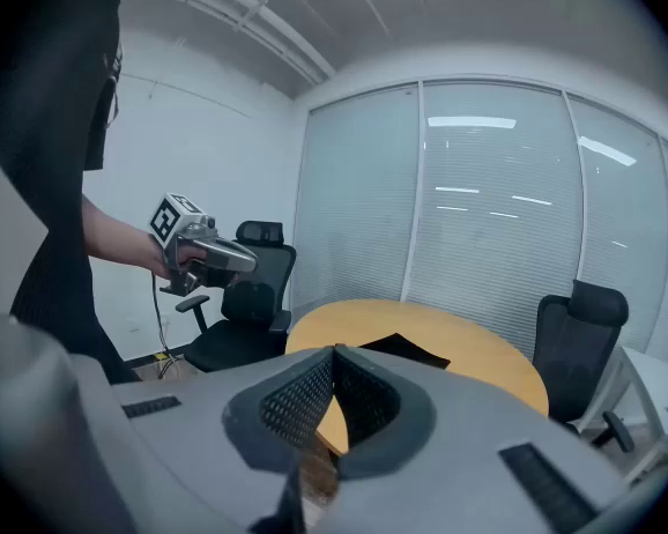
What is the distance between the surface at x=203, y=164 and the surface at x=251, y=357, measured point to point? About 133.2 cm.
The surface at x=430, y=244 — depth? About 98.4 cm.
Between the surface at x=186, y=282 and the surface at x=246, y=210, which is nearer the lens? The surface at x=186, y=282.
